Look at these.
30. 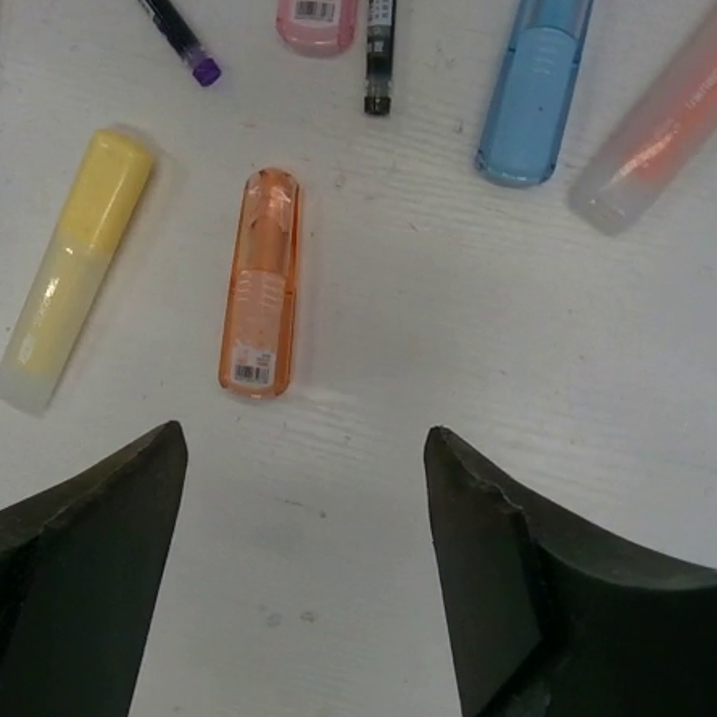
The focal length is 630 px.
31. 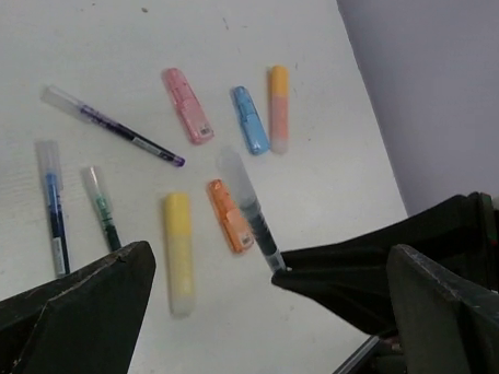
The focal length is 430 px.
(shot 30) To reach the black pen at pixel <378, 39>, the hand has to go right.
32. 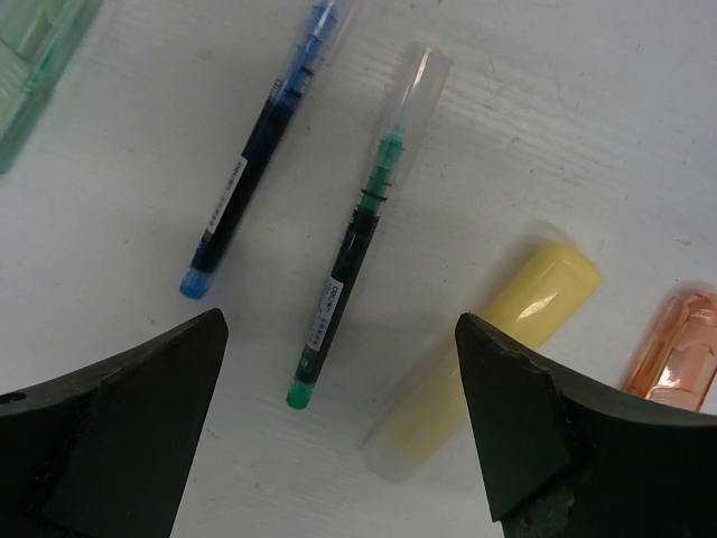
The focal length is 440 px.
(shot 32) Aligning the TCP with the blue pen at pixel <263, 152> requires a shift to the left.
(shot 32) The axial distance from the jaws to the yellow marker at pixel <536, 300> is 0.8 centimetres.
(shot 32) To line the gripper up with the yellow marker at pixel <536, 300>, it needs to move 6.7 centimetres to the right.
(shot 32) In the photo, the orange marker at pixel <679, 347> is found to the right of the gripper.
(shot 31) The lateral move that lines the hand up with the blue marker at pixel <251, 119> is 3.7 centimetres to the left.
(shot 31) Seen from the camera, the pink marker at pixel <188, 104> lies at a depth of 46.1 centimetres.
